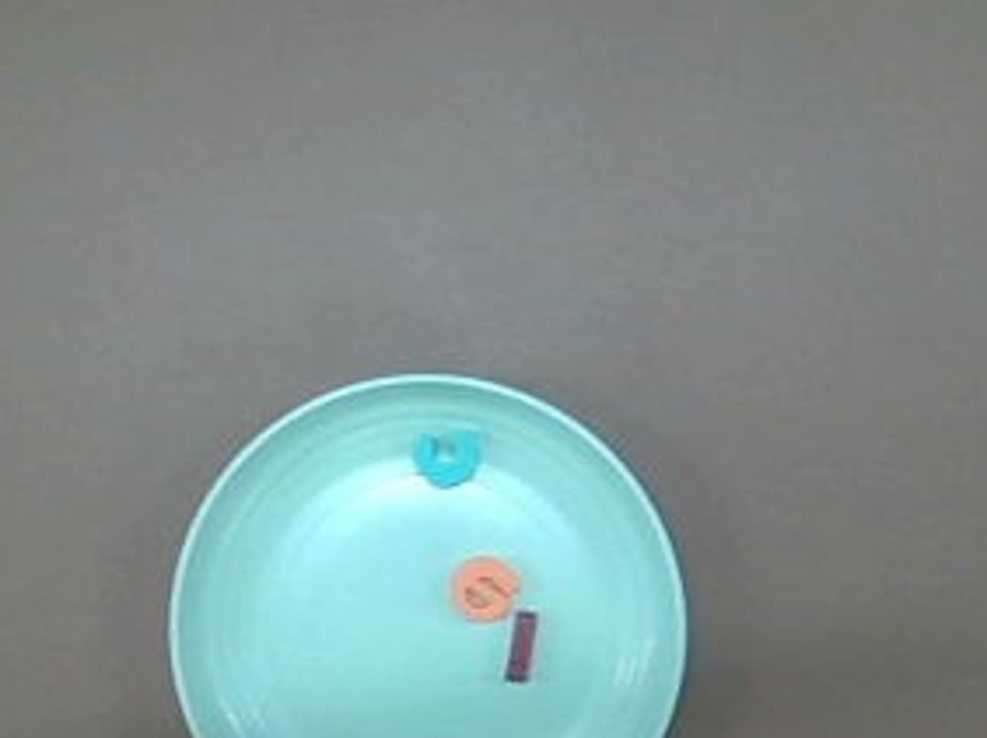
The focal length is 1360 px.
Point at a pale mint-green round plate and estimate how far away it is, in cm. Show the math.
Location: (358, 711)
Endpoints: (173, 629), (684, 629)
Size in the image = 684 - 173 = 511 px
Physical size ~ 19.6 cm
Depth = focal length * physical size / size in the image = 1360 * 19.6 / 511 = 52.2 cm
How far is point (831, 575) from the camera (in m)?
0.537
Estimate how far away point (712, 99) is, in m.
0.525
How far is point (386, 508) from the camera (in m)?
0.536
